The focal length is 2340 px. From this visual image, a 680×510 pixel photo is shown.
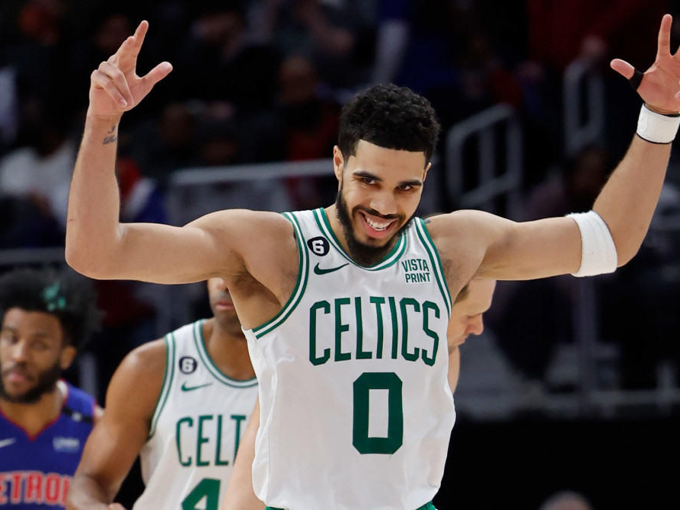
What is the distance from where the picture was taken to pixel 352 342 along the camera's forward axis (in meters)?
6.79

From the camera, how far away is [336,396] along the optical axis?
675 centimetres

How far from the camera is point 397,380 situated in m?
6.82

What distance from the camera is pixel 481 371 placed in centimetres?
1506

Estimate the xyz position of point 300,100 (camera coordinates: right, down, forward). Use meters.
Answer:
(-0.29, -1.13, 17.11)

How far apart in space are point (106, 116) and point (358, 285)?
1.11m

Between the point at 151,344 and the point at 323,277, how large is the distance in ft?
9.96

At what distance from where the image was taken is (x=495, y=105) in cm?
1710

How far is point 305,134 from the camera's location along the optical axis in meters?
16.9

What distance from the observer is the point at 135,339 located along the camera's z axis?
15.1 m

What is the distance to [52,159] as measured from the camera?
713 inches

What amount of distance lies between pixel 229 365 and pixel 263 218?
2.77m

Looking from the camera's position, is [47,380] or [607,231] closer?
[607,231]

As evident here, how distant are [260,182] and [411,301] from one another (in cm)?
796

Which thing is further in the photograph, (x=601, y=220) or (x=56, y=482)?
(x=56, y=482)

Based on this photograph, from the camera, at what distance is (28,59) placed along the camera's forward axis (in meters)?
20.5

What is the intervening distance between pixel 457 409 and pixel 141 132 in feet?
15.4

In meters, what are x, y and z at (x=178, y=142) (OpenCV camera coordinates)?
(-1.20, -0.84, 17.47)

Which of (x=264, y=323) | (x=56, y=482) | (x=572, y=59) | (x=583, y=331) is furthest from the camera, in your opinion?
(x=572, y=59)

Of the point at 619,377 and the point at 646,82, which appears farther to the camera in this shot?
the point at 619,377

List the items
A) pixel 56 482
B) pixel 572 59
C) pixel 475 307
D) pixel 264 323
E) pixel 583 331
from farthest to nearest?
1. pixel 572 59
2. pixel 583 331
3. pixel 56 482
4. pixel 475 307
5. pixel 264 323

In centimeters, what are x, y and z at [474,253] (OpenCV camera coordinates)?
(42, -1, 737)

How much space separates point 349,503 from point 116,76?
1.45 metres
